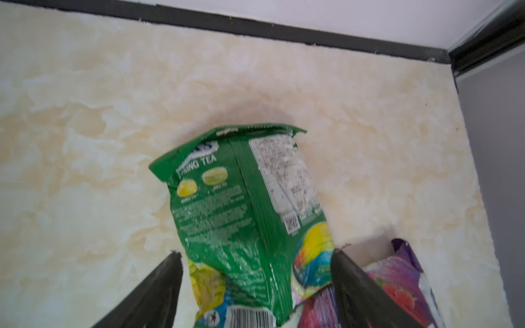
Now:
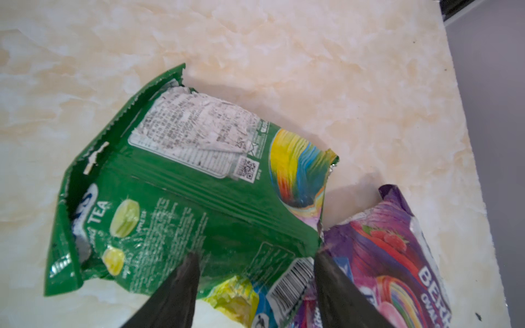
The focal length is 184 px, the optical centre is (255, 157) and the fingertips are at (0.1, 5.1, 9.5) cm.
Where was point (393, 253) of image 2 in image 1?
[402, 309]
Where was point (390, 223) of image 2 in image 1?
[401, 279]
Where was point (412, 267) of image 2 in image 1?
[419, 324]
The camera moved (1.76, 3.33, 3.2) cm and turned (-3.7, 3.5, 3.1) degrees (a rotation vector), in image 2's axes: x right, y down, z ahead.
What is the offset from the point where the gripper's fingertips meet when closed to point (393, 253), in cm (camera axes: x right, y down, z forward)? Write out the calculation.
Match in image 1: (402, 309)
Lens distortion: small, but non-square pixels can throw off triangulation
Depth by eye: about 11.9 cm
Right of the camera: about 8.9 cm
Down from the camera: about 5.8 cm
Offset = (right, down, depth) - fingertips = (8.9, 5.8, 11.9) - (0.1, 5.1, 9.5) = (8.8, 0.7, 2.4) cm
Would closing now pinch that exact spot? no
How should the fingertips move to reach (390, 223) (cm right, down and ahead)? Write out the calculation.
Match in image 1: (401, 279)
Lens distortion: small, but non-square pixels can throw off triangulation
Depth by eye: about 13.4 cm
Right of the camera: about 9.9 cm
Down from the camera: about 4.5 cm
Offset = (right, down, depth) - fingertips = (9.9, 4.5, 13.4) - (0.1, 5.1, 9.5) = (9.8, -0.6, 3.9) cm
Would closing now pinch that exact spot? no
